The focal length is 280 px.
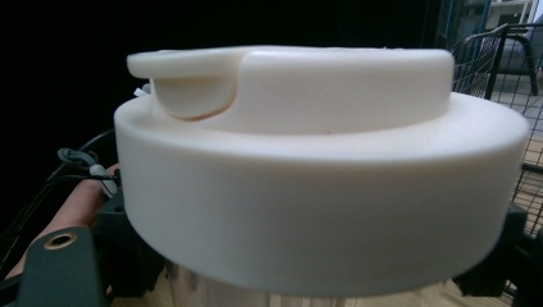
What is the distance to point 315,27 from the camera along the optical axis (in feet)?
4.231

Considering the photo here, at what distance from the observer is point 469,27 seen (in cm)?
148.4

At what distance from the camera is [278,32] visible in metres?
1.157

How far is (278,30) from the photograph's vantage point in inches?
45.45

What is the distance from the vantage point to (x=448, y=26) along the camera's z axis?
1.299 m

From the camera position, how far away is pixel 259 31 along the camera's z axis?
1.096 metres

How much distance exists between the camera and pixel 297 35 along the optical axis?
1231 mm

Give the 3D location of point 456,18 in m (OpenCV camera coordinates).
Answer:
(0.904, -0.658, 1.345)

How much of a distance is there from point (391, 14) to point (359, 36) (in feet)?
0.574

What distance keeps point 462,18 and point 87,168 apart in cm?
177.3

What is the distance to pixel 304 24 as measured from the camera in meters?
1.239

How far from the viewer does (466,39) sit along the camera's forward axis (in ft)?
4.958

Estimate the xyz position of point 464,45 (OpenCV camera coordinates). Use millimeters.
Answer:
(1056, -590, 1509)

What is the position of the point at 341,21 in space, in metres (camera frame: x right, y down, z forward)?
(0.345, -0.649, 1.359)
